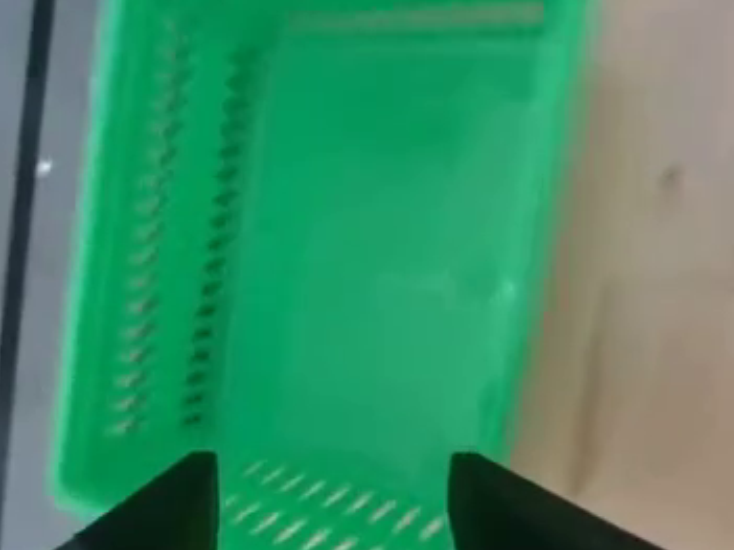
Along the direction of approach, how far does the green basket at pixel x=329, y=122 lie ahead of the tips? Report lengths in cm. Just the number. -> 12.6
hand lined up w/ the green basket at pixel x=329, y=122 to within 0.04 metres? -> no
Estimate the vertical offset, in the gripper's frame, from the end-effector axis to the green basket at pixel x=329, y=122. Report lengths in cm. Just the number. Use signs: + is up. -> 5.3
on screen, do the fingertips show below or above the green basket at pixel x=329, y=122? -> below
